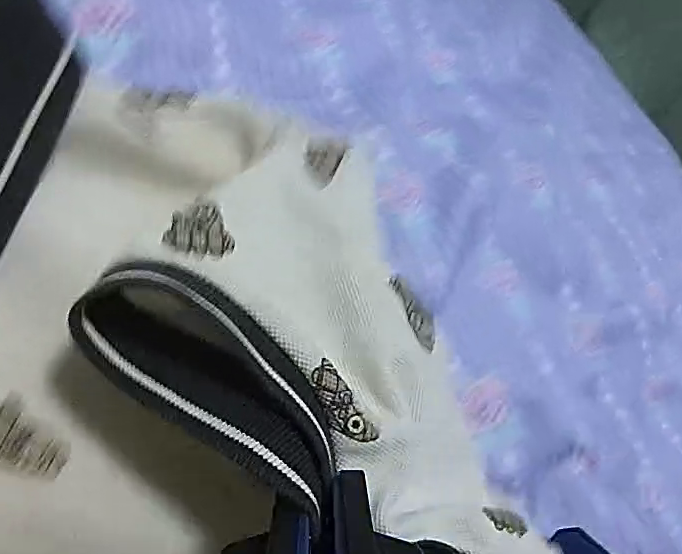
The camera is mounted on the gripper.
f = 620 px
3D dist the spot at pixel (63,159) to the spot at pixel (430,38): 24.8 cm
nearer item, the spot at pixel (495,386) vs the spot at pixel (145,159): The spot at pixel (145,159)
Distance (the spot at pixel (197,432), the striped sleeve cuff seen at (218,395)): 0.9 cm
